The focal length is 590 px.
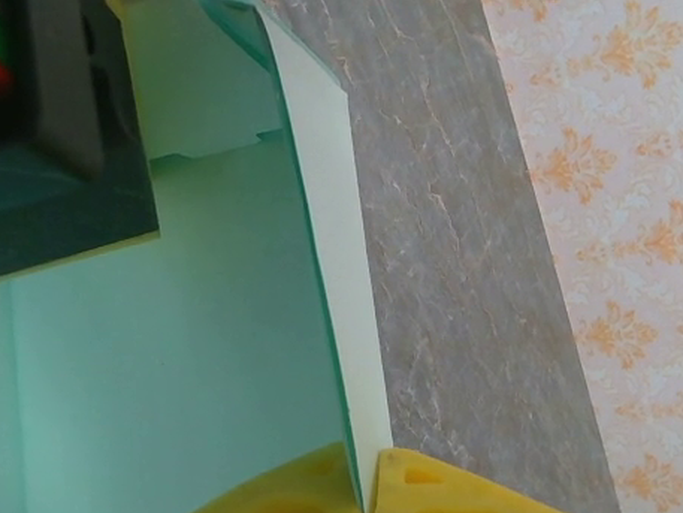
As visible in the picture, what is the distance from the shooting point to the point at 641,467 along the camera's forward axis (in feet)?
1.610

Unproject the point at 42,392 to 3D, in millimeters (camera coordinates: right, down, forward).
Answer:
(-74, 34, 149)

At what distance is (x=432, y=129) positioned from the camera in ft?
1.125

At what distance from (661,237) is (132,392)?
40.4 centimetres

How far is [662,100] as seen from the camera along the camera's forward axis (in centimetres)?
39.1

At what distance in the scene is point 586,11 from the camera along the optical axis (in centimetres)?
39.9

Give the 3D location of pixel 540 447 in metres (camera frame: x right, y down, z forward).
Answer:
(0.138, 0.133, 0.397)

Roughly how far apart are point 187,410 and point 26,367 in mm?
45

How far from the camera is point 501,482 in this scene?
347mm

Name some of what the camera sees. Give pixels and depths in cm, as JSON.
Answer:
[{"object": "paper box", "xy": [165, 407], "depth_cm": 14.1}]

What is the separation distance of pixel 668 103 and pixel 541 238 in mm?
133

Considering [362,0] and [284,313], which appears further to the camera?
[362,0]

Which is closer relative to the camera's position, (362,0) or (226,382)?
(226,382)

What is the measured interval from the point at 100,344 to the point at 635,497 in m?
0.518

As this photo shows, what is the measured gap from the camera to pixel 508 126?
17.21 inches

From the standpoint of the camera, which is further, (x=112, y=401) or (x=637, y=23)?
(x=637, y=23)

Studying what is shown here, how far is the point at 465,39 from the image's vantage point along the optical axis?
15.66 inches

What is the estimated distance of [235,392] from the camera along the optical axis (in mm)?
136
